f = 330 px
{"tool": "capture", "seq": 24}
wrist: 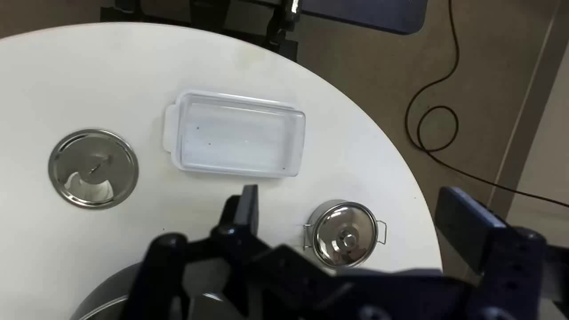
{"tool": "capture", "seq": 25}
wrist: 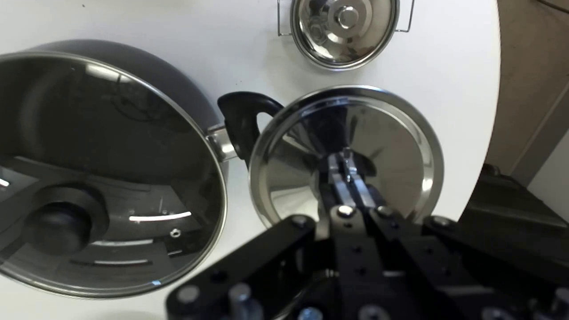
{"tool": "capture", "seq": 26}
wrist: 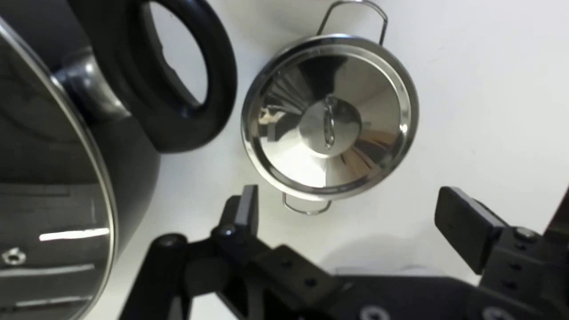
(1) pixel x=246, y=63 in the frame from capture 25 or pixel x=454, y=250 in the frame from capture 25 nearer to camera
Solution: pixel x=454, y=250 in the frame from capture 25
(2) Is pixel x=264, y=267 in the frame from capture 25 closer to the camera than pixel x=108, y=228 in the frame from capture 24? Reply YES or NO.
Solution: YES
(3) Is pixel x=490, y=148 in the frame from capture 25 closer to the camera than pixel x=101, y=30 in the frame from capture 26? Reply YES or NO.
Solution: NO
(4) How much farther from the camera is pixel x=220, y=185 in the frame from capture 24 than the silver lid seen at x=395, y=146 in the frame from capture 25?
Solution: 0.260 metres
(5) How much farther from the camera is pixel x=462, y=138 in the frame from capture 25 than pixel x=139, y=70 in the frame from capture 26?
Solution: 0.277 metres
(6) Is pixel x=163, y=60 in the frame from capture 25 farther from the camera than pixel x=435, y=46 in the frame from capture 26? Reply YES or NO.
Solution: YES
